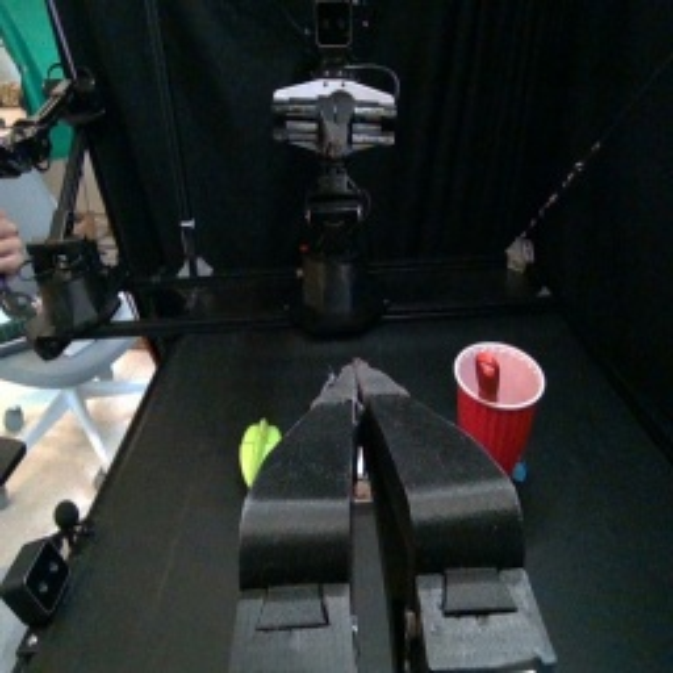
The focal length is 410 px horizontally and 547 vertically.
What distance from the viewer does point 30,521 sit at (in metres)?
1.328

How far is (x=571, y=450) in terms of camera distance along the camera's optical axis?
56.7 centimetres

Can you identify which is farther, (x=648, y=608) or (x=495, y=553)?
(x=648, y=608)

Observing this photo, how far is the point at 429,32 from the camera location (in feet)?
2.603

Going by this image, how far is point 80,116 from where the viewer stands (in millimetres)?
730

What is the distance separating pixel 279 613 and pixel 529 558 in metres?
0.464

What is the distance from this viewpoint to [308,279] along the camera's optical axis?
2.536 feet

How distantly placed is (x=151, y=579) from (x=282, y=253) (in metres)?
0.613

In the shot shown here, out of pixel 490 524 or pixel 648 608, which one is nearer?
pixel 490 524

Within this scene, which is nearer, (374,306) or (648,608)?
(648,608)

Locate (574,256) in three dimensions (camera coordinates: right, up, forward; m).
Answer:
(0.450, 0.112, 0.782)

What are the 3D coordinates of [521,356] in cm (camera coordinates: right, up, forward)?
(23.2, -2.1, 52.2)

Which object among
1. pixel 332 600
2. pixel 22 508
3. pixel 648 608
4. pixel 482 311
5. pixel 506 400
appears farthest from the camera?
pixel 22 508

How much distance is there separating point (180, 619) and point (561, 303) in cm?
77.6

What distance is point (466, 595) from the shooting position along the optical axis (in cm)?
7.0

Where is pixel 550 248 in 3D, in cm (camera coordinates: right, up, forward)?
(44.4, 13.5, 85.9)

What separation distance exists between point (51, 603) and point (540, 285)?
0.907 m

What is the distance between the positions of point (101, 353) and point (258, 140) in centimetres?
69.7

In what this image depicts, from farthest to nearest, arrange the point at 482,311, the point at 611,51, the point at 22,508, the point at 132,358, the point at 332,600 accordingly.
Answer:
the point at 132,358, the point at 22,508, the point at 482,311, the point at 611,51, the point at 332,600

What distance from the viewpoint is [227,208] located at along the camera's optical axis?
90.8cm

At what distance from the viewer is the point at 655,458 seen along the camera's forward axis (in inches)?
21.76

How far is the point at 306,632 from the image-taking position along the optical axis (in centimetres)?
6.7

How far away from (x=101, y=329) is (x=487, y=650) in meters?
0.816
